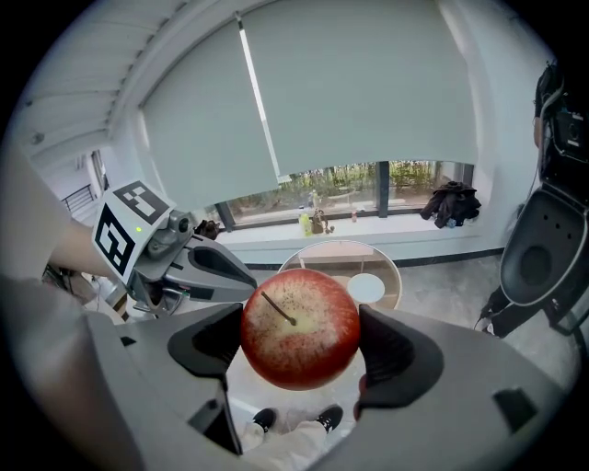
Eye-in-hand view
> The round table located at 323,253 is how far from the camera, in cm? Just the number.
85.9
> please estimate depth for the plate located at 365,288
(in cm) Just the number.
53.8
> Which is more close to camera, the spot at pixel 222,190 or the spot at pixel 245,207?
spot at pixel 222,190
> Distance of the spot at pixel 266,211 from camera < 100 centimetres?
No.
